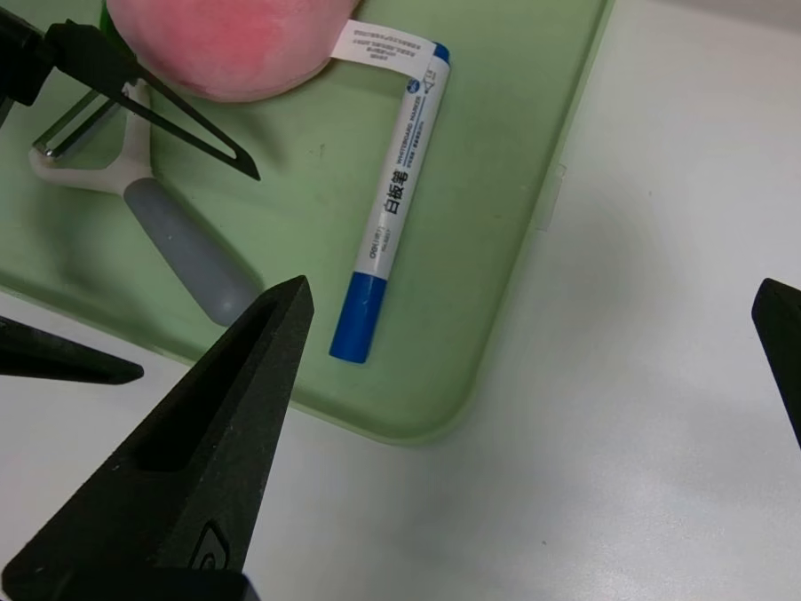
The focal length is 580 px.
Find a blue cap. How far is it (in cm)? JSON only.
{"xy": [367, 285], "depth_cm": 24.9}
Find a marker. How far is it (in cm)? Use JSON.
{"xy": [426, 90], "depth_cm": 25.0}
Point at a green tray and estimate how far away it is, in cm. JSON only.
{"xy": [47, 241], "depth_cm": 28.6}
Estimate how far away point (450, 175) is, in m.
0.262
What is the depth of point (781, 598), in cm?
23.2
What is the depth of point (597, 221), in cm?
25.4
